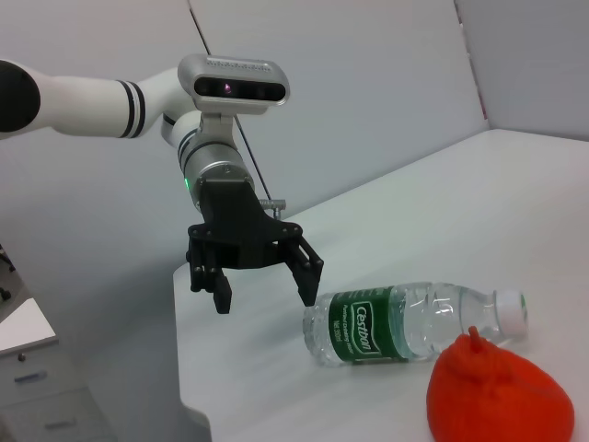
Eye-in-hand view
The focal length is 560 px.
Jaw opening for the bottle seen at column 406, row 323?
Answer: 6.2 cm
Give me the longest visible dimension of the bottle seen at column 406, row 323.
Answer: 17.7 cm
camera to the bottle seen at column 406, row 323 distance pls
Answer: 43.3 cm
